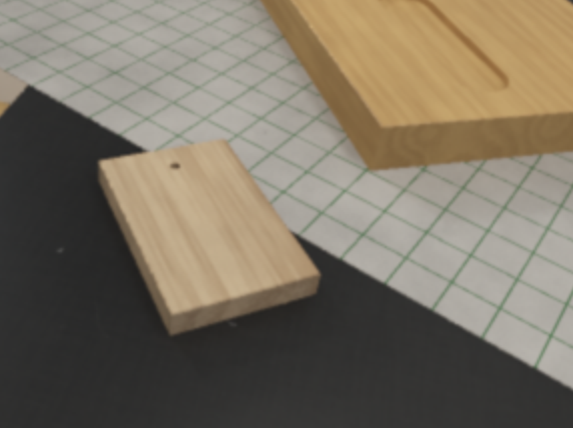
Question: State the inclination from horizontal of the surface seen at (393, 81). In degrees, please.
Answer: approximately 0 deg

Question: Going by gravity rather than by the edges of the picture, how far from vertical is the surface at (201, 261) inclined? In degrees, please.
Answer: approximately 90 deg

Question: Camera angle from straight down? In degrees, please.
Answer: approximately 49 deg

